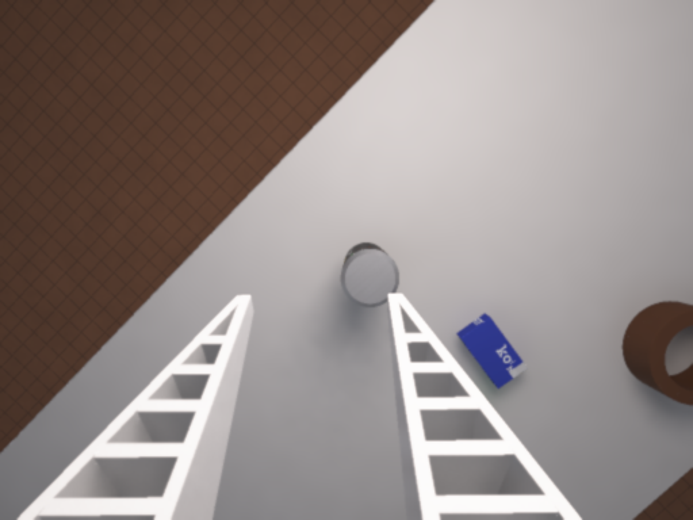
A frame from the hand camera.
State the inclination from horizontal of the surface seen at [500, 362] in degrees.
0
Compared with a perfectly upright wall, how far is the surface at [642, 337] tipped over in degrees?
0
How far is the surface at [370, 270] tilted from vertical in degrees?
90
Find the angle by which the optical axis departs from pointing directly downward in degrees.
5
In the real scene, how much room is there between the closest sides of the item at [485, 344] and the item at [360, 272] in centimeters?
11.2
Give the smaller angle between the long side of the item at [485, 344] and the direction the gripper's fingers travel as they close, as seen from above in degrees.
54
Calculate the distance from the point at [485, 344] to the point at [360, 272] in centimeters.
20.8
